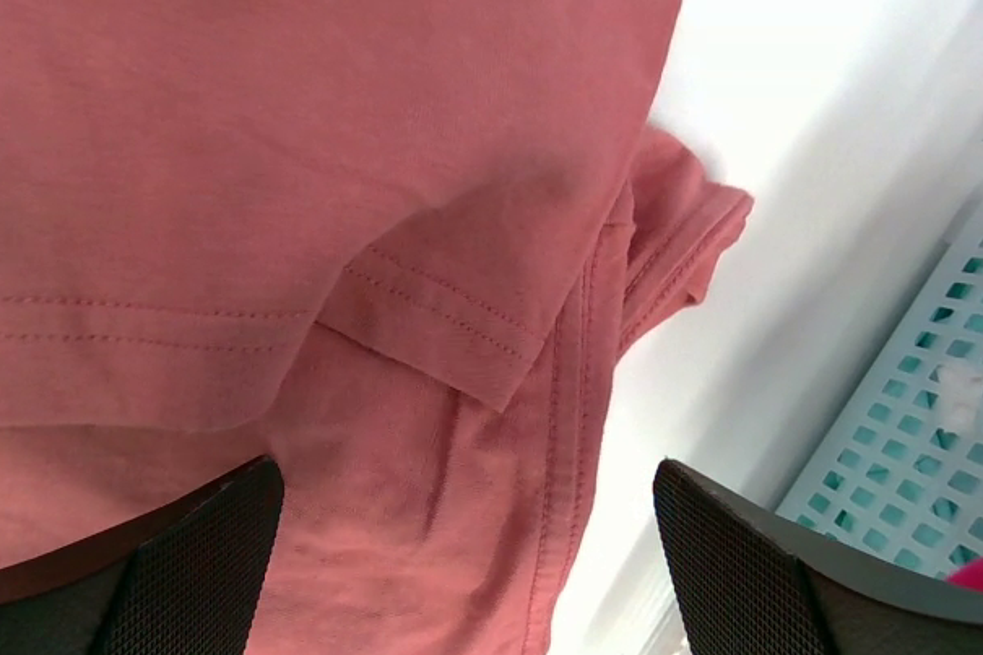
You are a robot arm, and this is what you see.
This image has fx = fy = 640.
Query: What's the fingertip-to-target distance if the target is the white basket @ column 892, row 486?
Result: Approx. 6.7 inches
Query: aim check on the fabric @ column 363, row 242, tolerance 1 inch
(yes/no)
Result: No
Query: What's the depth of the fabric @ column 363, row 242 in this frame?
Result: Approx. 5.6 inches
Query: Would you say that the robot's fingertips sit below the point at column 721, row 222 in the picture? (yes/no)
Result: Yes
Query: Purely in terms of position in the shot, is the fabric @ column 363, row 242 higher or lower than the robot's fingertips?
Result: Higher
